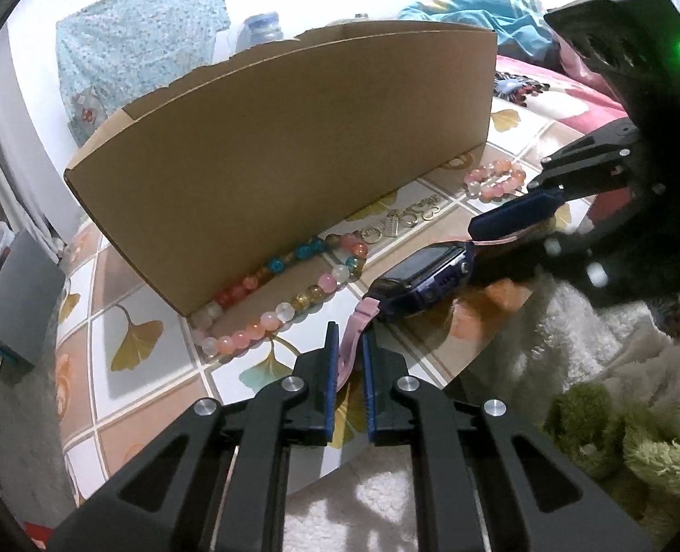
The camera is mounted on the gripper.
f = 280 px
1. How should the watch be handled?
Hold it gently by its strap or the sides of its case, and avoid pressing on the screen.
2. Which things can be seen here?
A cardboard box, a watch, colorful beaded jewelry, a silver-colored chain-like item, black grippers, a patterned tabletop, fabrics and something green and fluffy.
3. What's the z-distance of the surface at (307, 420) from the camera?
It's about 7.1 cm away.
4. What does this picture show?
Black robotic grippers are handling a watch with a pink strap on a leaf-patterned tabletop, beside a cardboard box and some beaded jewelry.
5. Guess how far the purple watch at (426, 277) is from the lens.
Its depth is about 11.7 cm.
